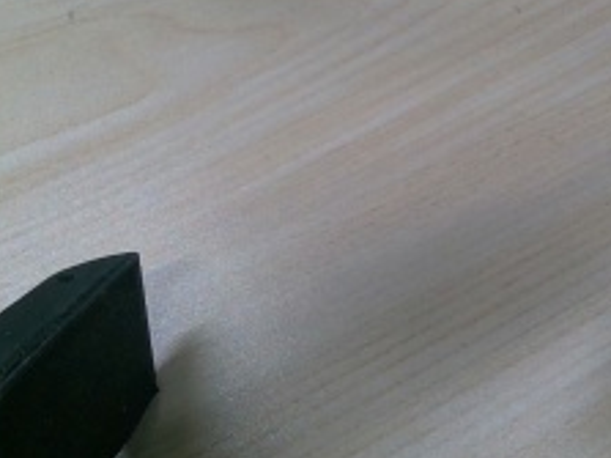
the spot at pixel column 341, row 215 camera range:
11.3 centimetres
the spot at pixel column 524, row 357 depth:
9.6 centimetres
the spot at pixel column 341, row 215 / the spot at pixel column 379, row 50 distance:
4.2 centimetres
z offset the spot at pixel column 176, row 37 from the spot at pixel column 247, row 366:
3.7 centimetres
